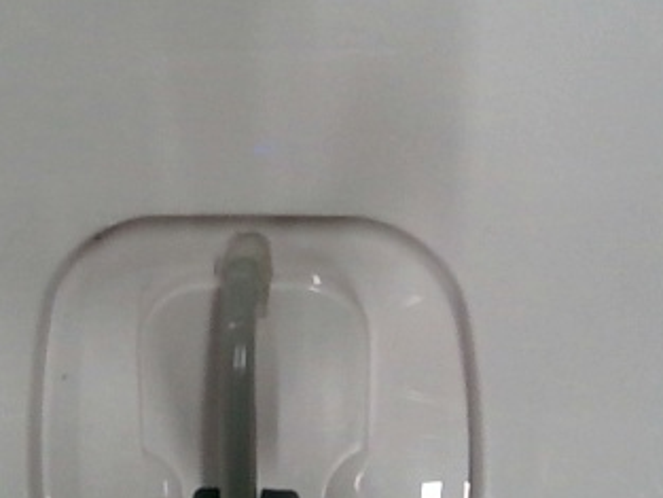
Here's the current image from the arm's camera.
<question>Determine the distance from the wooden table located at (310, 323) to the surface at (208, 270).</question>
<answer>This image doesn't seem to have a wooden table in it.</answer>
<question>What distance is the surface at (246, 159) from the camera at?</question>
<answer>17.2 cm</answer>
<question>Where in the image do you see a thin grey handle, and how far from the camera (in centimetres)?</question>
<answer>(238, 376), 16.3 cm</answer>
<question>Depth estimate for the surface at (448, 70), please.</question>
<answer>16.8 cm</answer>
